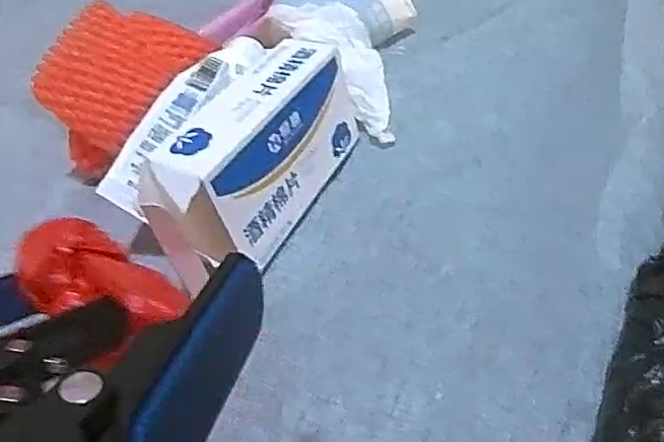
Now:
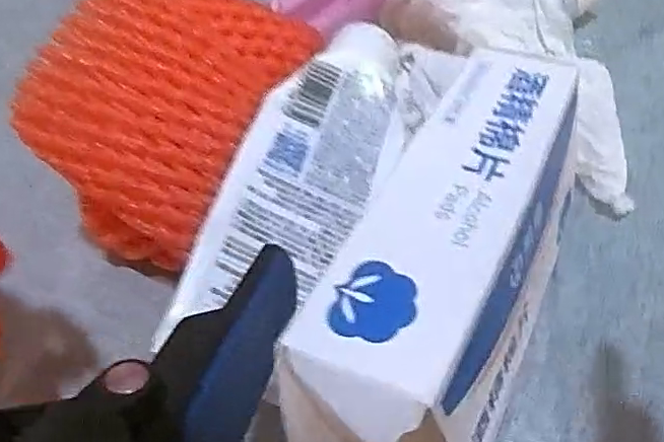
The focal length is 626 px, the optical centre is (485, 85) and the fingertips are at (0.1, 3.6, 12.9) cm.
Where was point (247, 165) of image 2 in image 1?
[159, 108]
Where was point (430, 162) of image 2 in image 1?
[238, 90]
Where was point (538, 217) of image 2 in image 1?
[297, 121]
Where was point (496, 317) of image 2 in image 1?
[258, 161]
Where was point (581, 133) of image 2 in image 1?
[357, 91]
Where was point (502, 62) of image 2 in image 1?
[295, 45]
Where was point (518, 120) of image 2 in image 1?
[290, 70]
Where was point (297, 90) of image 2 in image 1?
[196, 72]
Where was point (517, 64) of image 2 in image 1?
[304, 45]
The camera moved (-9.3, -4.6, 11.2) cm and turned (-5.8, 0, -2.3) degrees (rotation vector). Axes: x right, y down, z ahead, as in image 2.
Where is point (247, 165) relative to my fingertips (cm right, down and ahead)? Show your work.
Match in image 1: (159, 108)
Lens distortion: large, but it has little effect on this depth
Without the rotation = (159, 108) rotated by (5.8, 0, 2.3) degrees = (159, 31)
Disparity in y = 31 − 165 = -134 px
Pixels from centre = 31 − 85 = -54 px
Depth = (focal length × move down − pixels from centre × move ahead) ÷ disparity = (626 × (-4.6) − (-54) × 11.2) ÷ (-134) = (-2879.6 − (-604.8)) ÷ (-134) = -2274.8 ÷ (-134) = 17.0 cm
Right of the camera ≈ -6.9 cm
Down from the camera ≈ 2.3 cm
From the fingertips = (right, down, depth) − fingertips = (-6.9, 2.3, 17.0) − (0.1, 3.6, 12.9) = (-7.0, -1.3, 4.1) cm
Between the fingers? no
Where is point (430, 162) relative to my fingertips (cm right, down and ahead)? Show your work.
Match in image 1: (238, 90)
Lens distortion: too large to triangulate
Depth by eye ≈ 13.9 cm
Right of the camera = (x − centre x) × depth ÷ focal length = (430 − 485) × 13.9 ÷ 626 = -1.2 cm
Down from the camera = (y − centre y) × depth ÷ focal length = (162 − 85) × 13.9 ÷ 626 = 1.7 cm
From the fingertips = (right, down, depth) − fingertips = (-1.2, 1.7, 13.9) − (0.1, 3.6, 12.9) = (-1.3, -1.9, 1.0) cm
Between the fingers? maybe
